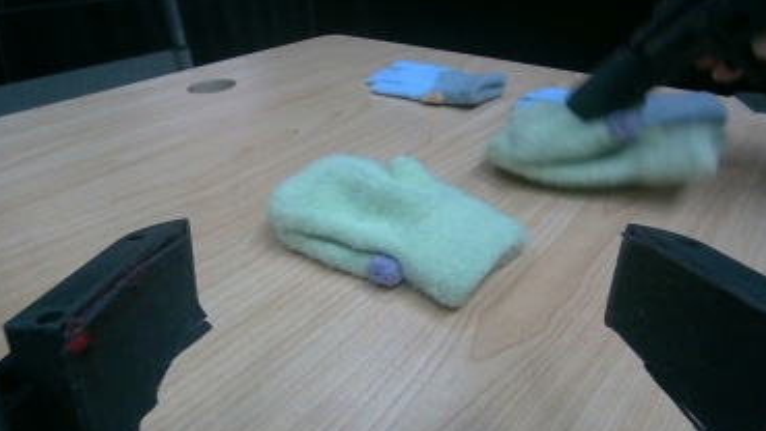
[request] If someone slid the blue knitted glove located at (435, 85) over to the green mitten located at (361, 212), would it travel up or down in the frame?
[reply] down
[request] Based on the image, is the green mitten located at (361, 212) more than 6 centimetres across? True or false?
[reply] true
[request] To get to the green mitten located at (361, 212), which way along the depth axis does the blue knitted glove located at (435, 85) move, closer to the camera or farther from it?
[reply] closer
